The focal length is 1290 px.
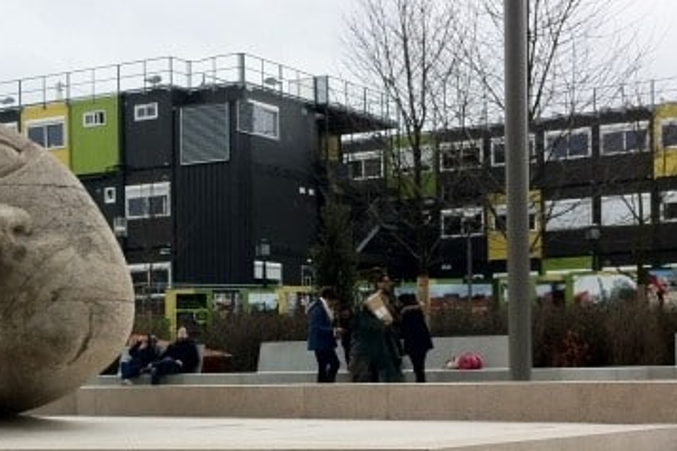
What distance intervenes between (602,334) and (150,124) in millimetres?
26266

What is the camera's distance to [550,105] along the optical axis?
27528mm

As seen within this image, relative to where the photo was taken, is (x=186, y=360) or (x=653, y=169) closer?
(x=186, y=360)

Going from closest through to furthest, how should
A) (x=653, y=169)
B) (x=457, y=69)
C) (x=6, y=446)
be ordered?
(x=6, y=446)
(x=457, y=69)
(x=653, y=169)

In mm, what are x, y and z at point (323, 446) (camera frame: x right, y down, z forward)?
(-93, 1367, 7890)

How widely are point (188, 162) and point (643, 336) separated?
25549 mm

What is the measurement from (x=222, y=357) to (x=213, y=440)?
1623cm

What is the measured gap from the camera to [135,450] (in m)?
7.80

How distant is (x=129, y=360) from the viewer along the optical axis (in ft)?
67.5

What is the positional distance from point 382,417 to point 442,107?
701 inches

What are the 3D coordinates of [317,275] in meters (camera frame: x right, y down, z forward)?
(-0.50, 1.20, 30.53)

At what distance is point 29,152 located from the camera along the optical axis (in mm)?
10569

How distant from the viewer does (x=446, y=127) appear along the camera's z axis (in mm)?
30117

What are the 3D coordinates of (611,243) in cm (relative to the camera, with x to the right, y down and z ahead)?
(1013, 69, 4823)

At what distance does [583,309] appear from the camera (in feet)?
76.3

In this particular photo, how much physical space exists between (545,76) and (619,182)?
690 inches

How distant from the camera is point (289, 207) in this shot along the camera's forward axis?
46.3 m

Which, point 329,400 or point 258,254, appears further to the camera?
point 258,254

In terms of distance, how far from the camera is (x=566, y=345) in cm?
2228

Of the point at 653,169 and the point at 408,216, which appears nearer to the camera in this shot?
the point at 408,216

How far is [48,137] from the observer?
47777 millimetres

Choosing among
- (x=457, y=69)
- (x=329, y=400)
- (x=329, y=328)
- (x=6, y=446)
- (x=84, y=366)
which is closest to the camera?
(x=6, y=446)

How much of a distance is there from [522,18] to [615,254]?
36346 mm
